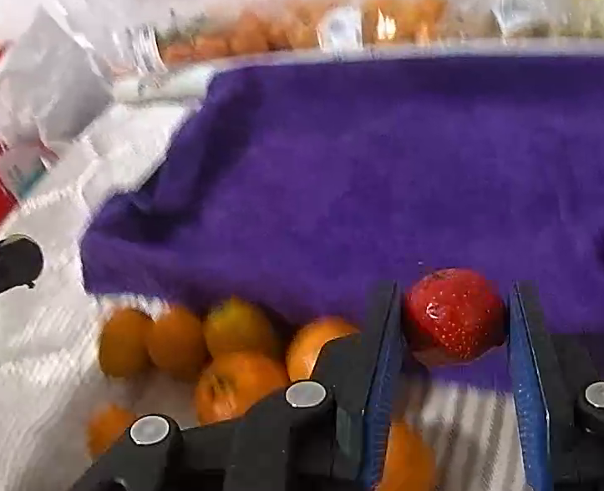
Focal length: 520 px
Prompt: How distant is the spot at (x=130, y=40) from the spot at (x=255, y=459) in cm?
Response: ~51.0 cm

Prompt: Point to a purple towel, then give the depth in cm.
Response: (x=429, y=175), 28.8 cm

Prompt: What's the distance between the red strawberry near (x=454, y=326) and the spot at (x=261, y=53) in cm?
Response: ~45.2 cm

